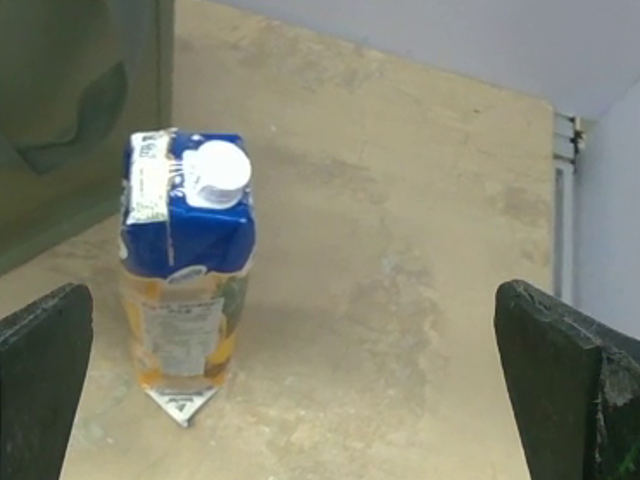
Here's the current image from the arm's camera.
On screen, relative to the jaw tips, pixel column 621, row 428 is lower.
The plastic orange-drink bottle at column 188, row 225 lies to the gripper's left.
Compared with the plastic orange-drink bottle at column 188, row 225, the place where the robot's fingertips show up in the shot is lower.
